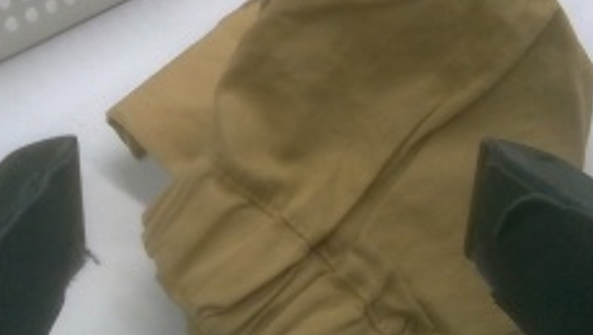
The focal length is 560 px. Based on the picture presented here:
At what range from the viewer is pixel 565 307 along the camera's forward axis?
0.08m

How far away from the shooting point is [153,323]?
0.21m

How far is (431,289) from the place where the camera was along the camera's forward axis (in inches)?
6.94

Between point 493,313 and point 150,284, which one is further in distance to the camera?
point 150,284

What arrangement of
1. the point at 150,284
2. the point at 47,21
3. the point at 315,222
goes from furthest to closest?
the point at 47,21 > the point at 150,284 > the point at 315,222

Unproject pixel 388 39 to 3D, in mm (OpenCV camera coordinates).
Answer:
(28, -39, 175)

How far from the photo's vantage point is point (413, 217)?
180 mm

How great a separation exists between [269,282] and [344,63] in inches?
2.78

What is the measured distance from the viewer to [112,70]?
32.9 cm

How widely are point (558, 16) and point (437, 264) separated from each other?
8.3 centimetres

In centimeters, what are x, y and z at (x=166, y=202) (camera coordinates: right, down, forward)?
(-4.5, 1.2, 19.1)

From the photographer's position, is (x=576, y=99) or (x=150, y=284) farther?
(x=150, y=284)

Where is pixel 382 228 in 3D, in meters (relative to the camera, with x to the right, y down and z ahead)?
(0.026, 0.018, 0.179)

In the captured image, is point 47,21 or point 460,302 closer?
point 460,302

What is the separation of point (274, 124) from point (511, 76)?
0.07 meters

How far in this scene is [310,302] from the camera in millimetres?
170

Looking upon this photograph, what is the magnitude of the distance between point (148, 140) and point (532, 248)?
0.18 m

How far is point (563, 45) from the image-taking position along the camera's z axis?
7.06 inches

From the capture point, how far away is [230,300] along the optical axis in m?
0.16

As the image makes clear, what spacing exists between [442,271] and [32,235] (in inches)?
5.23

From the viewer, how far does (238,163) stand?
6.88 inches

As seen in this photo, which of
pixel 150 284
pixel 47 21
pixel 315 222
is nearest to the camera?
pixel 315 222
